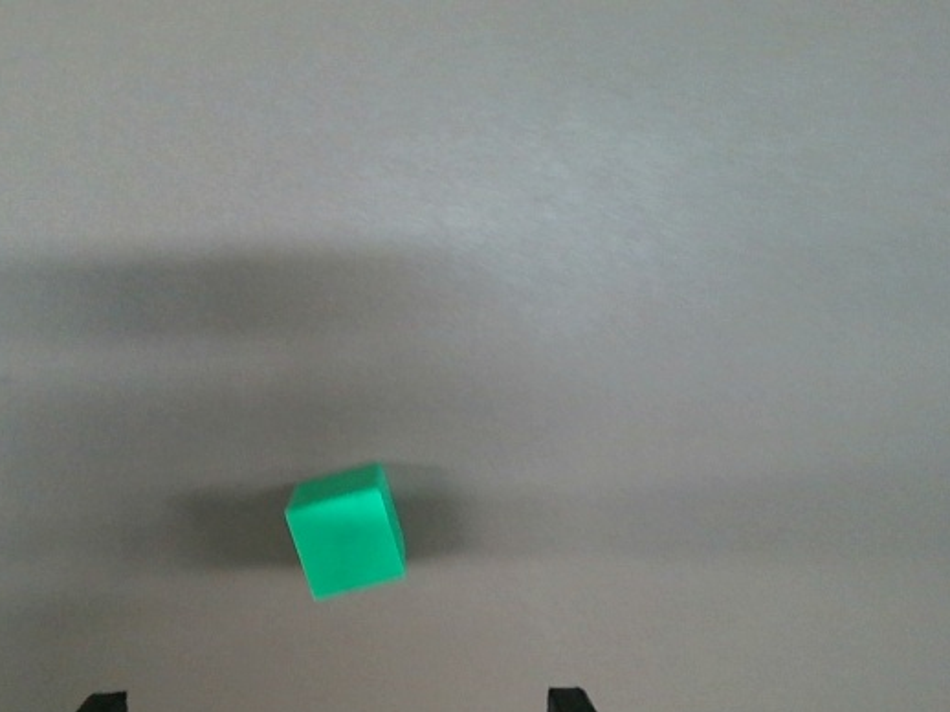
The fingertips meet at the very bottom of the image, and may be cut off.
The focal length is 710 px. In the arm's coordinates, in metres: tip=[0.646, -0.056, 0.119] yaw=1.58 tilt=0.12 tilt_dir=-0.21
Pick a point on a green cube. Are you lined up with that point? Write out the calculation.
Green cube: pixel (345, 531)
Going straight down, the gripper lands at: (359, 550)
Gap right in the image ≈ -0.005 m
Gap up in the image ≈ 0.007 m
Image right, in the arm's axes = (cos(yaw), sin(yaw)) = (cos(1.58), sin(1.58)) = (-0.009, 1.000)
Image up, in the arm's axes = (-sin(yaw), cos(yaw)) = (-1.000, -0.009)
Move = gap right * image right + gap up * image up = -0.005 * (-0.009, 1.000) + 0.007 * (-1.000, -0.009) = (-0.007, -0.005) m
Goal = tip + move = (0.646, -0.056) + (-0.007, -0.005) = (0.639, -0.061) m
Distance to move = sqrt((-0.007)^2 + (-0.005)^2) = 0.009 m
Lined up (within 0.02 m)? 0.009 < 0.02, so yes
